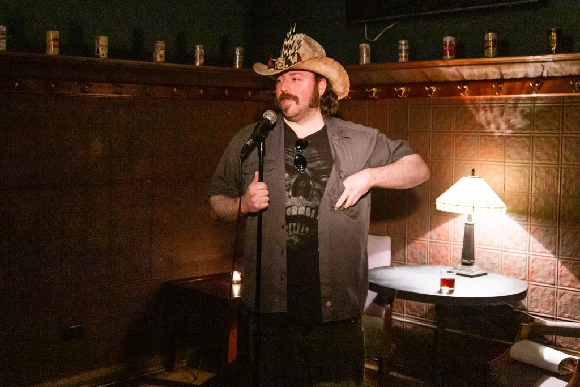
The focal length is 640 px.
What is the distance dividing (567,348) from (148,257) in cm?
274

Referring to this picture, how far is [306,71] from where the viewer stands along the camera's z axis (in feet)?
8.45

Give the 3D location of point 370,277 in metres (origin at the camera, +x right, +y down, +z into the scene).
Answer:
(0.49, 0.51, 3.87)

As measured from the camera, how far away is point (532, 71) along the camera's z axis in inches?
151

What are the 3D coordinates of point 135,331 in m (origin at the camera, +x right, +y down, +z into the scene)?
(-1.05, 0.94, 4.35)

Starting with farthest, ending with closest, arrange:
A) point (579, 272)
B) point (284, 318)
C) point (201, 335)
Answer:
point (201, 335) > point (579, 272) > point (284, 318)

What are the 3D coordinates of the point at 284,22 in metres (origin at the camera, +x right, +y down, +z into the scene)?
(-0.05, -1.36, 5.07)

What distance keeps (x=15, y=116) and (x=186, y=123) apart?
3.88ft

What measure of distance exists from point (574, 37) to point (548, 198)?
96cm

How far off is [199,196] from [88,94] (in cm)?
108

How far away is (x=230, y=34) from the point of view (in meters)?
4.98

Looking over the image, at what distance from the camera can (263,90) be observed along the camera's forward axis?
489cm

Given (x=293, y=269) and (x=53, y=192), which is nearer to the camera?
(x=293, y=269)

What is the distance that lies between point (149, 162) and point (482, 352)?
255cm

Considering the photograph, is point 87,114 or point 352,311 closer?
point 352,311

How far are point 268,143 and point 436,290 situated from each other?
155 cm

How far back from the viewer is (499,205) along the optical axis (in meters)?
3.75

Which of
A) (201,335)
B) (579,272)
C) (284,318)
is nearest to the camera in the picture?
(284,318)

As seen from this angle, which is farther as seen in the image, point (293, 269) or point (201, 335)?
point (201, 335)

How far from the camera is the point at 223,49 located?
4.92 m

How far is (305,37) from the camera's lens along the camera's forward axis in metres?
2.60

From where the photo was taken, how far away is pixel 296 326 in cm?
235

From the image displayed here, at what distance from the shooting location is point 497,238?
4109 millimetres
